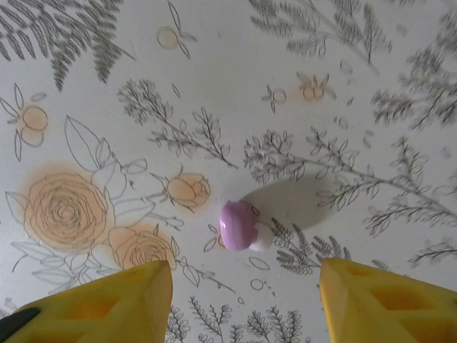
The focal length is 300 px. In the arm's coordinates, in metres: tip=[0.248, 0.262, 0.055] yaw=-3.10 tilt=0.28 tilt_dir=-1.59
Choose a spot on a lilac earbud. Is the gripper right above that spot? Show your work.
Lilac earbud: pixel (241, 233)
Spot straight below the gripper: (243, 231)
Offset right in the picture ≈ -0.001 m
Offset up in the picture ≈ -0.001 m
Picture right, in the arm's axes = (cos(yaw), sin(yaw)) = (cos(-3.10), sin(-3.10)) = (-0.999, -0.042)
Picture up, in the arm's axes = (-sin(yaw), cos(yaw)) = (0.042, -0.999)
Move = offset right * picture right + offset up * picture up = -0.001 * (-0.999, -0.042) + (-0.001) * (0.042, -0.999) = (0.001, 0.001) m
Goal = tip + move = (0.248, 0.262) + (0.001, 0.001) = (0.249, 0.263) m
Distance to move = sqrt(0.001^2 + 0.001^2) = 0.001 m
Lined up (within 0.02 m)? 0.001 < 0.02, so yes
